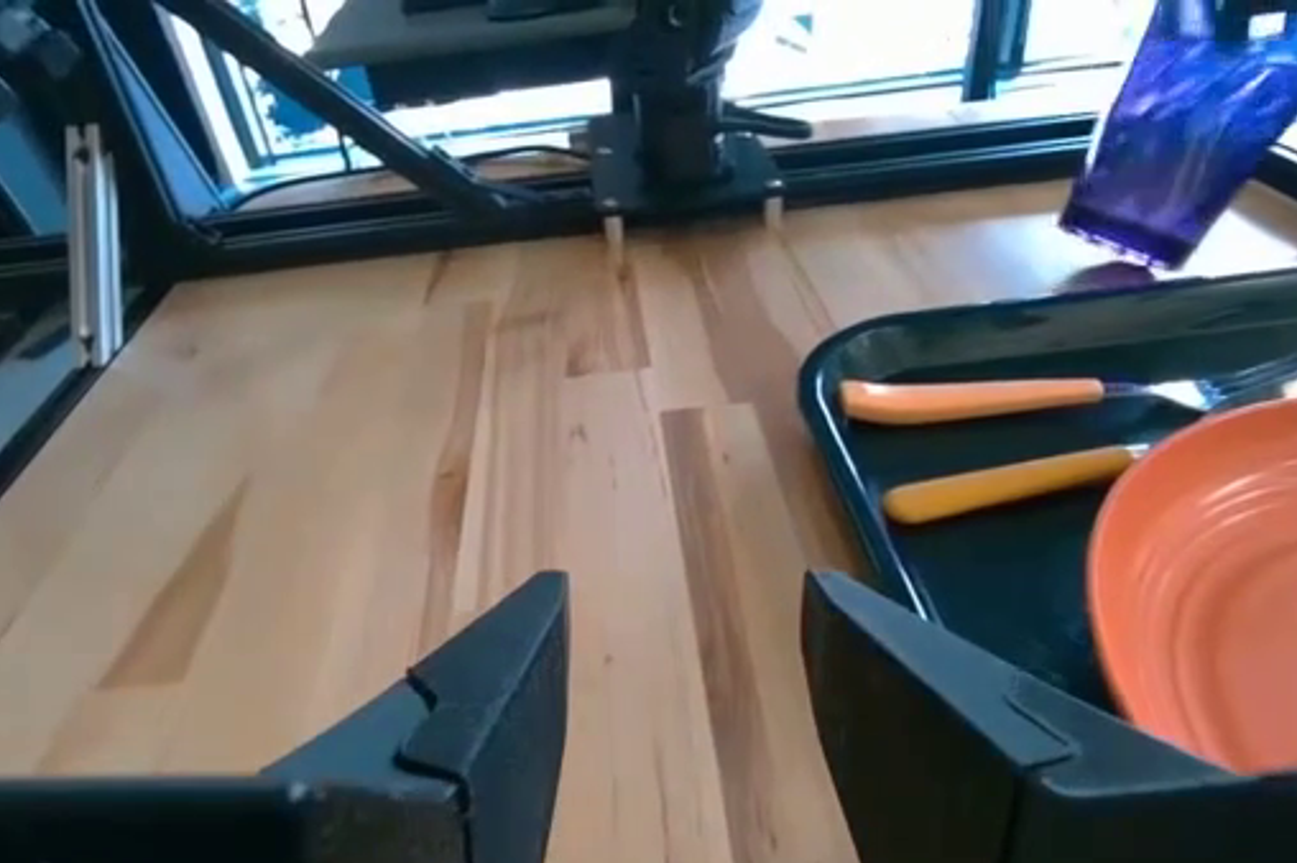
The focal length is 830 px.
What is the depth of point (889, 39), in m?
2.907
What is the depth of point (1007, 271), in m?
0.469
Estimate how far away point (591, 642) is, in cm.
28.8
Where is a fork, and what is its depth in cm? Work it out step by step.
Position in the image: (889, 404)
Opposite edges: (844, 409), (1284, 378)
Size in the image = √((1284 - 844)² + (409 - 378)²) = 441 px
Physical size ≈ 19.6 cm
Distance = focal length · physical size / size in the image = 830 · 19.6 / 441 = 36.9 cm
